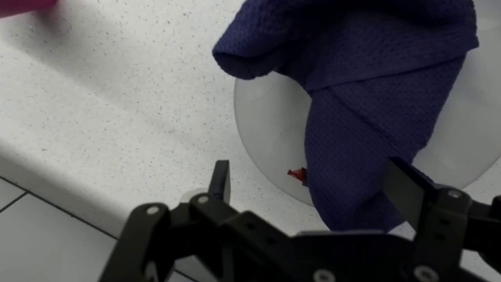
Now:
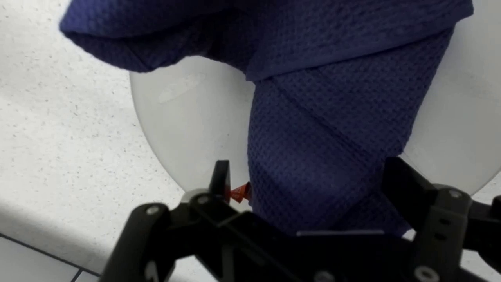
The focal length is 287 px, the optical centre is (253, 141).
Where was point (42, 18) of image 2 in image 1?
[149, 40]
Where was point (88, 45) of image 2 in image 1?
[224, 61]
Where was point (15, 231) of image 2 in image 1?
[85, 212]
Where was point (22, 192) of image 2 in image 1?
[100, 178]
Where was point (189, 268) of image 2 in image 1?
hidden
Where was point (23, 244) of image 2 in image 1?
[90, 224]
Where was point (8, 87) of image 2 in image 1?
[109, 90]
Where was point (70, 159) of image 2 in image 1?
[146, 151]
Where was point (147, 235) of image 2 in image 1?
on the gripper
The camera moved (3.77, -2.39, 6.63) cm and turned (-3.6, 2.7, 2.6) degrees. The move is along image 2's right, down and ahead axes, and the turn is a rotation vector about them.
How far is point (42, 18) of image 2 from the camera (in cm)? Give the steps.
Same point in image 1: (149, 40)
Lens distortion: small
Without the rotation = (149, 40) rotated by (3.6, -2.7, -2.6) degrees = (126, 22)
Parallax in x = 126 − 42 = 84 px
Pixels from centre = 126 − 253 = -127 px
Depth = (focal length × move right − pixels from centre × move ahead) ÷ parallax = (287 × 3.77 − (-127) × 6.63) ÷ 84 = (1081.99 − (-842.01)) ÷ 84 = 1924 ÷ 84 = 22.9 cm
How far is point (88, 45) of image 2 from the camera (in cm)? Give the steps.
Same point in image 1: (224, 61)
Lens distortion: small
Without the rotation = (224, 61) rotated by (3.6, -2.7, -2.6) degrees = (205, 42)
Parallax in x = 205 − 88 = 117 px
Pixels from centre = 205 − 253 = -48 px
Depth = (focal length × move right − pixels from centre × move ahead) ÷ parallax = (287 × 3.77 − (-48) × 6.63) ÷ 117 = (1081.99 − (-318.24)) ÷ 117 = 1400.23 ÷ 117 = 12.0 cm
